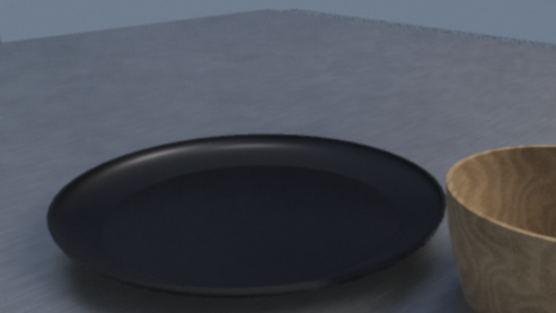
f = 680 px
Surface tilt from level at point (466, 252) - 79°
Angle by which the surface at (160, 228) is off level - 0°
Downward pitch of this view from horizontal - 19°
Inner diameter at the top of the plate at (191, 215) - 24 centimetres
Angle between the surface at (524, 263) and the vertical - 8°
